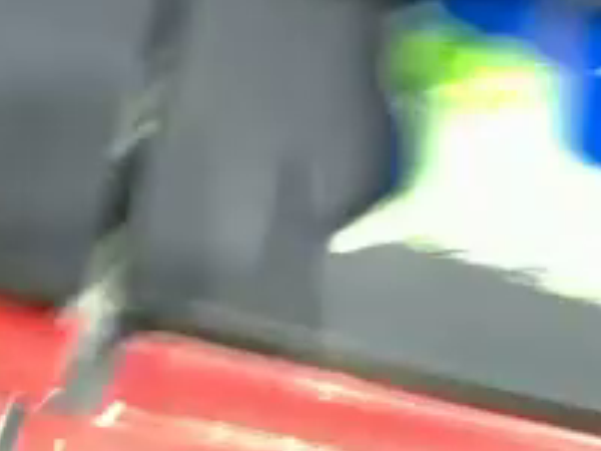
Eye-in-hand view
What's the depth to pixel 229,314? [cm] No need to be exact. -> Pixel 229,314 sits about 31 centimeters away.
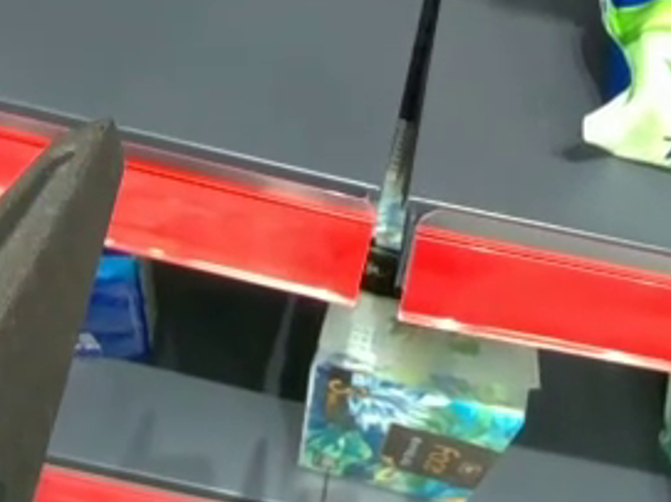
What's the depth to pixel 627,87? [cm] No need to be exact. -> Pixel 627,87 sits about 30 centimeters away.
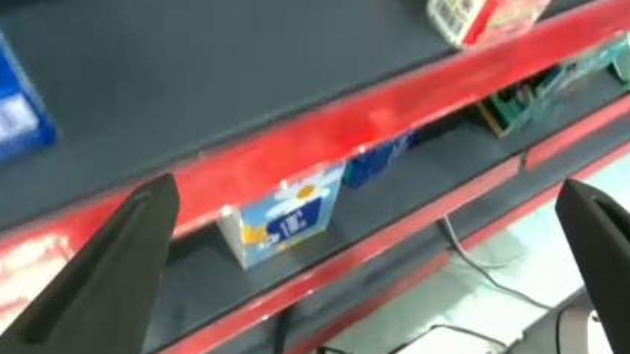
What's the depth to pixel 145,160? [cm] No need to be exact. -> Pixel 145,160 sits about 29 centimeters away.
